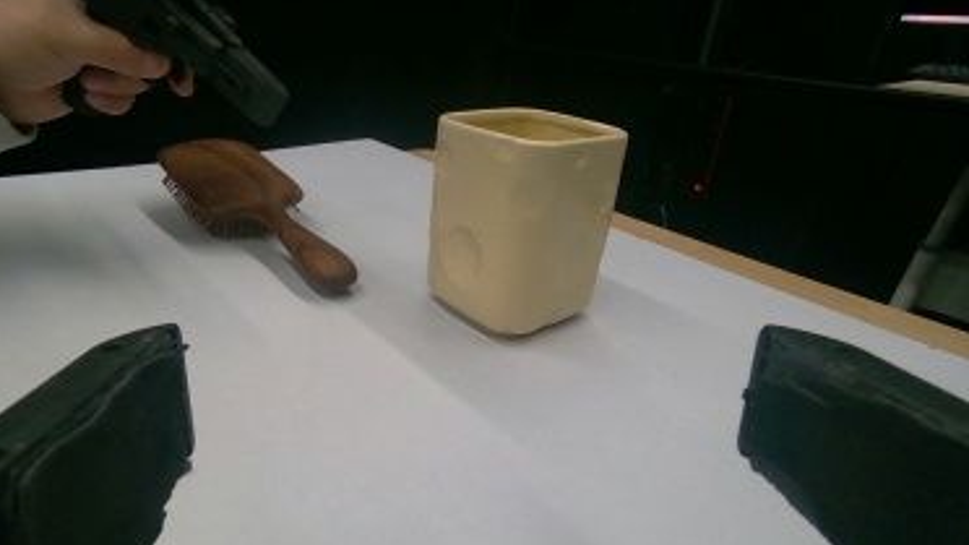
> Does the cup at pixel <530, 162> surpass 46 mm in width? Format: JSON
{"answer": true}
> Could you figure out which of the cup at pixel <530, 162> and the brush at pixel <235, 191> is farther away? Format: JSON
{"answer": "brush"}
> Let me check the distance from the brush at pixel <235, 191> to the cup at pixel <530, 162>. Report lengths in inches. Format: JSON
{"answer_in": 9.3}
